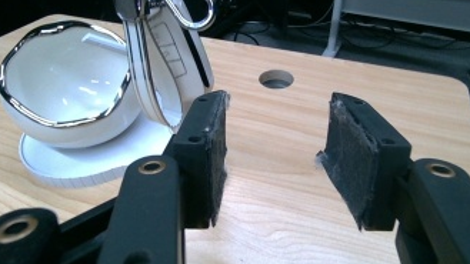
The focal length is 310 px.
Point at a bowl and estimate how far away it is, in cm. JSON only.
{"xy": [70, 103], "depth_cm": 35.6}
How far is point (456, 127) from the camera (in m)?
0.357
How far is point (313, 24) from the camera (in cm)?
194.8
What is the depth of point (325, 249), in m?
0.253
